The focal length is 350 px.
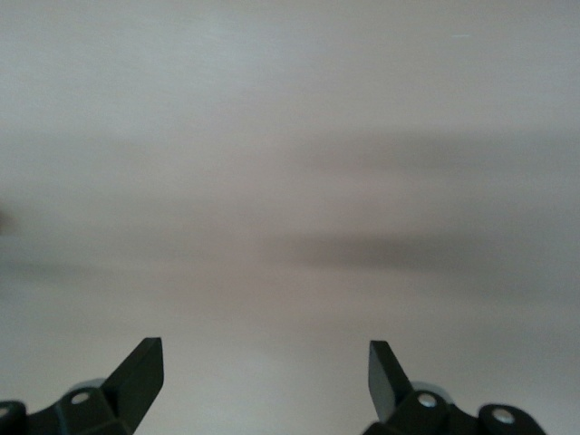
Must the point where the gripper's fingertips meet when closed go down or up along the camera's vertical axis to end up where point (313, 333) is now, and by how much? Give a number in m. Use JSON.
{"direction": "down", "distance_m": 0.063}

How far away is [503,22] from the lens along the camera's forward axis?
26.1 cm

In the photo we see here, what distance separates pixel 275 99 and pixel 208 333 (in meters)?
0.258

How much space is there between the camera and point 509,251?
32.2 cm

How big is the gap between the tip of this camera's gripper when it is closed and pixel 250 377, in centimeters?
27.0

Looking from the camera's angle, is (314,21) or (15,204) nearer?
(314,21)

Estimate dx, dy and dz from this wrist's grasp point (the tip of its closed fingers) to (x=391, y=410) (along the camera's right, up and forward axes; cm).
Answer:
(4.3, -0.3, -5.1)

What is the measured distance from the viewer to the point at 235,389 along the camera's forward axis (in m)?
0.410

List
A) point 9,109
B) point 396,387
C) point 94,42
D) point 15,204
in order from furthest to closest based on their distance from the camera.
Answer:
point 15,204 > point 9,109 > point 94,42 > point 396,387

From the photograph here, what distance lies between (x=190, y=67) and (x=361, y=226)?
0.204 metres

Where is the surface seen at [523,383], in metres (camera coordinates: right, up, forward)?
(0.246, -0.176, 0.370)

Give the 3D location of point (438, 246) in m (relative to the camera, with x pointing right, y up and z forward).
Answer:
(0.136, -0.025, 0.326)

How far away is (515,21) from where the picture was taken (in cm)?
26.0

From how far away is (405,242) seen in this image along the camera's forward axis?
0.328m

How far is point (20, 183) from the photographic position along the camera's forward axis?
1.144 feet

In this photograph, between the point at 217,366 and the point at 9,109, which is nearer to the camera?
the point at 9,109

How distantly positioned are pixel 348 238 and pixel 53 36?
31.3 centimetres

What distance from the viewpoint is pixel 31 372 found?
0.434m

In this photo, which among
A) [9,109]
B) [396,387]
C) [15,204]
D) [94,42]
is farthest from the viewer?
[15,204]

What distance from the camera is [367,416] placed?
0.405 metres

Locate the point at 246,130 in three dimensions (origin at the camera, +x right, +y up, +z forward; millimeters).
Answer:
(-40, 77, 308)

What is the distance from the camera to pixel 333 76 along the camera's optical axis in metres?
0.286

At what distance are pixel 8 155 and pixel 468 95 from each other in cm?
42.5

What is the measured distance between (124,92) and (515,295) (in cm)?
41.0

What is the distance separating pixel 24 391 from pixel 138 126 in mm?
388

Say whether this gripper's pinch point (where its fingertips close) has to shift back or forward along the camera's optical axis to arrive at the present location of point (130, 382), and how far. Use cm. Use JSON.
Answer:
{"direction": "back", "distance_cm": 4.5}

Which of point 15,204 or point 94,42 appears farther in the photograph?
point 15,204
